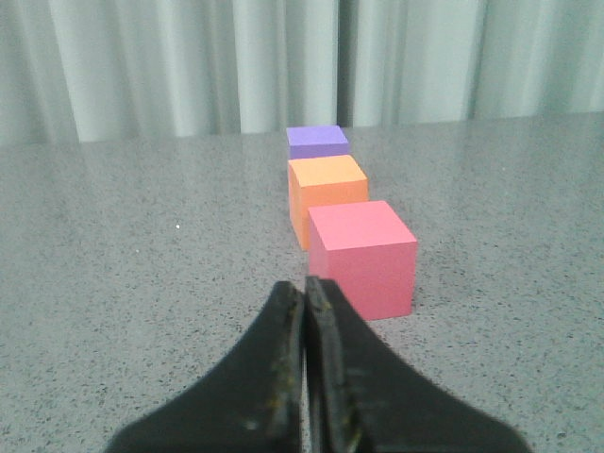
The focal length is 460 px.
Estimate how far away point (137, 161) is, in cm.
59.9
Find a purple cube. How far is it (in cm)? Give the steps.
Pixel: (309, 141)
Opposite edges: (289, 143), (345, 138)
Size in pixels = √((345 - 289)² + (143 - 138)²) = 56 px
Actual size ≈ 6.0 cm
Depth = focal length · actual size / size in pixels = 460 · 6.0 / 56 = 49.3 cm
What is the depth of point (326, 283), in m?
0.12
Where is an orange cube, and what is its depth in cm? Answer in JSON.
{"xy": [322, 181], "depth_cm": 38.0}
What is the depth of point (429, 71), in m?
0.72
